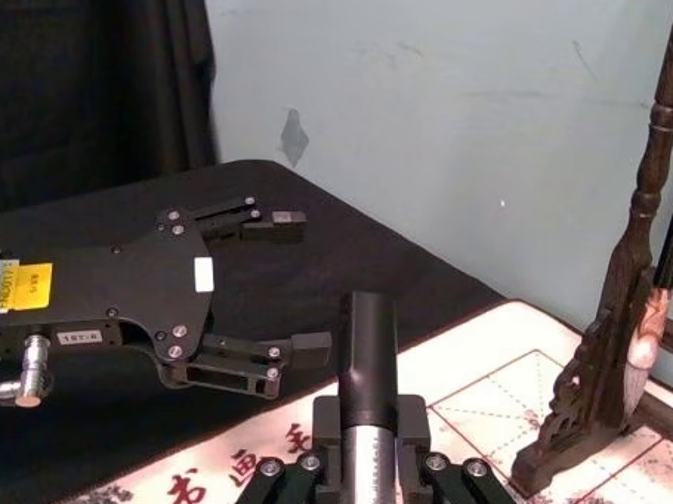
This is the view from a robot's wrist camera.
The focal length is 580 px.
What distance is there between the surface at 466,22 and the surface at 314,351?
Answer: approx. 0.315 m
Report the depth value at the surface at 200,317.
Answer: approx. 0.258 m
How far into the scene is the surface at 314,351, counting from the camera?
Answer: approx. 0.259 m
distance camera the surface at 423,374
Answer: approx. 0.405 m
